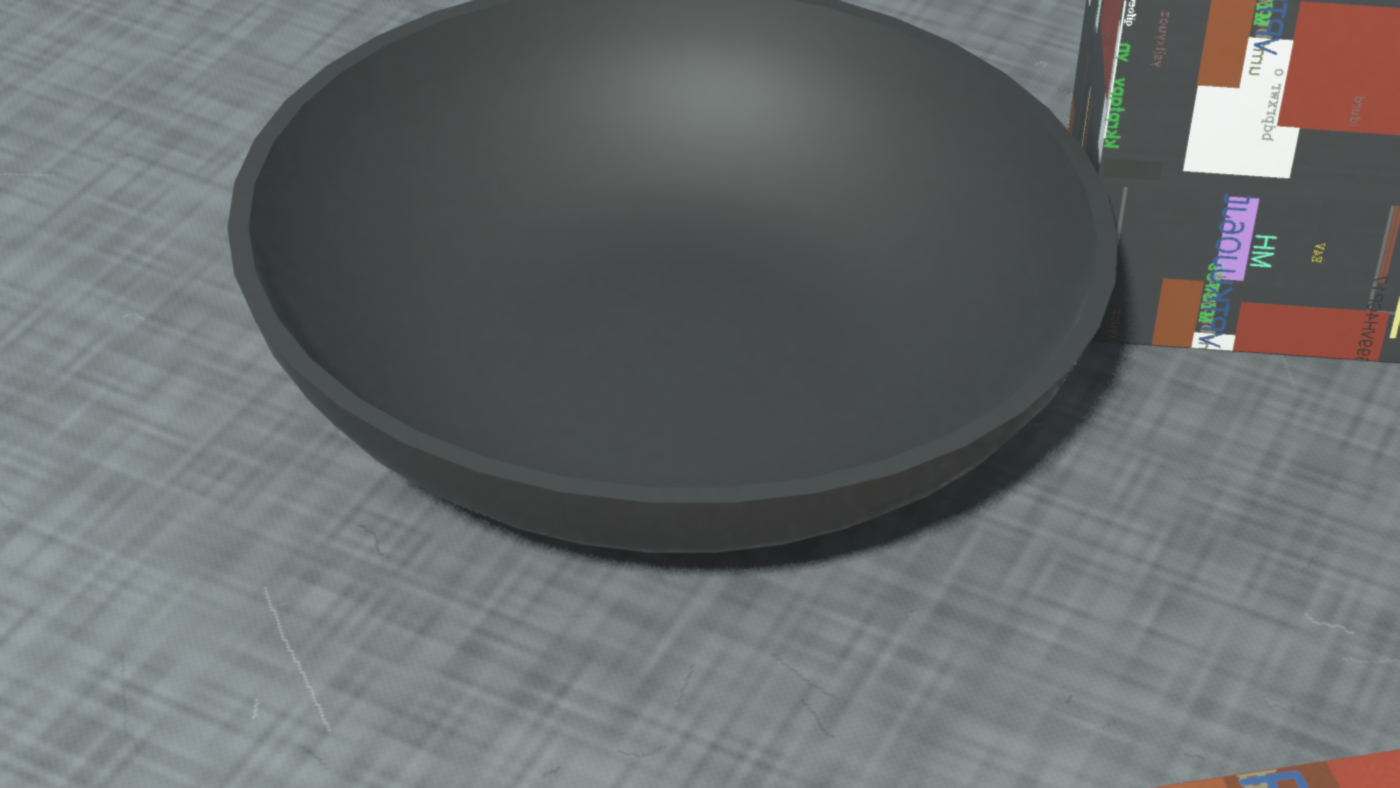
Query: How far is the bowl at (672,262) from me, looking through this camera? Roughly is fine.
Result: Estimated at 46 centimetres.
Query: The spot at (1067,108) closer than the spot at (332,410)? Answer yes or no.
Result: no
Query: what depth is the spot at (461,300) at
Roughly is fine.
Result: It's roughly 45 centimetres from the lens.
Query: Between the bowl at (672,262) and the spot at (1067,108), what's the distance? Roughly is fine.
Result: Best guess: 9 centimetres.
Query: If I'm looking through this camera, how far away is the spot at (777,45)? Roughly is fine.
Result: That's 47 centimetres.
